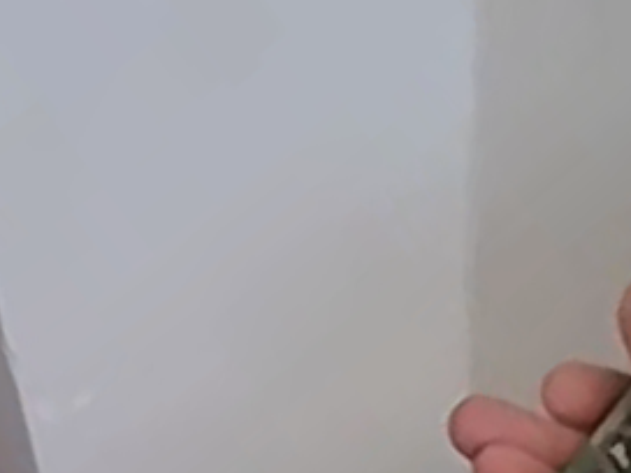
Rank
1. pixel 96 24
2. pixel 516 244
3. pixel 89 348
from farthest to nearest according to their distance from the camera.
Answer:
pixel 516 244 → pixel 89 348 → pixel 96 24

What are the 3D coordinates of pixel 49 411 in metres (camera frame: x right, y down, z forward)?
(-0.097, 0.064, 0.582)

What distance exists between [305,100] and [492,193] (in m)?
0.12

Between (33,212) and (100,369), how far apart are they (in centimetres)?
7.2

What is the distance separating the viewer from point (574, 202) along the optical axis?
2.113ft

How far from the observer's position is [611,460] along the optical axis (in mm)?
359

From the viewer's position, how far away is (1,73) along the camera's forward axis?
0.51 meters

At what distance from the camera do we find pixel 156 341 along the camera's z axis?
58.7 cm

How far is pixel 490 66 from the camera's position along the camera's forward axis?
1.976 feet

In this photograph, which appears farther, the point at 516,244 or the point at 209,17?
the point at 516,244

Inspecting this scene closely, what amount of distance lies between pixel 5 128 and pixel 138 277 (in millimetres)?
79

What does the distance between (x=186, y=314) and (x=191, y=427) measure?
5.6 cm

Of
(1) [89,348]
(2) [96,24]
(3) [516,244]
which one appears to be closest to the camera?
(2) [96,24]

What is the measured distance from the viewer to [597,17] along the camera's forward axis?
0.61 meters

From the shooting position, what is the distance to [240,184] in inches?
22.46

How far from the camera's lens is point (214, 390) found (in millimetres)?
616

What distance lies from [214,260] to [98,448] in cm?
8.8

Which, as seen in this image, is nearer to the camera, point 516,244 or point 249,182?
point 249,182

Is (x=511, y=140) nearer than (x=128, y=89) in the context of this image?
No

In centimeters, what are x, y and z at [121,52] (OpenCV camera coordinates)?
(-6.4, -6.1, 53.1)

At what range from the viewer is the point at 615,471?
1.170 ft

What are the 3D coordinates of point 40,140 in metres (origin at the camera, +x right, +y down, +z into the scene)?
(-0.091, -0.032, 0.531)

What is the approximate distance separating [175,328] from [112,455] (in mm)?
59
